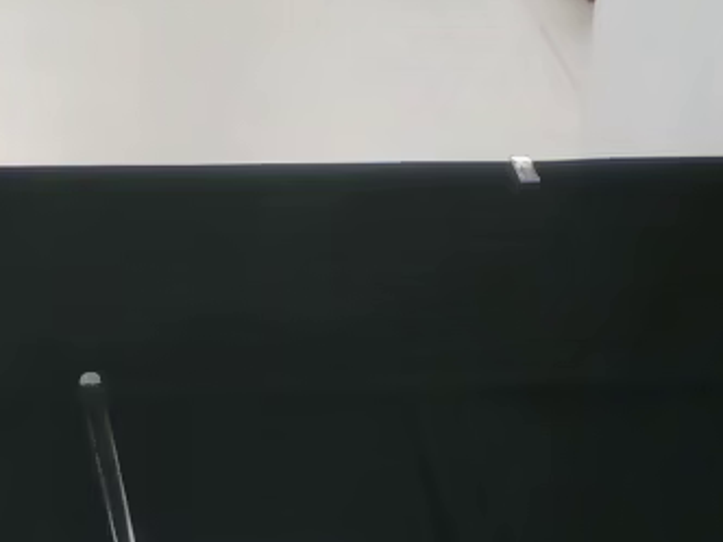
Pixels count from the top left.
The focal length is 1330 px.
Query: If I'm looking through this camera, how far away is the spot at (x=160, y=408) (cm)? No need to be exact.
Result: Roughly 88cm.
Query: how far away is the spot at (x=711, y=212) from the spot at (x=181, y=233)
In cm, please. No need to be exact.
Result: Roughly 45cm.
Query: quick check: the spot at (x=711, y=212) or the spot at (x=423, y=462) closer to cam?
Result: The spot at (x=423, y=462).
Query: Of the spot at (x=604, y=166) and the spot at (x=314, y=279), which is a longer way from the camera?
Result: The spot at (x=604, y=166).
Query: What's the straight distance from the spot at (x=314, y=279) over to the spot at (x=46, y=495) (cm)? No need to be exact.
Result: Roughly 30cm.
Query: Need the closer of the spot at (x=46, y=495) and the spot at (x=181, y=233) to the camera.
Result: The spot at (x=46, y=495).
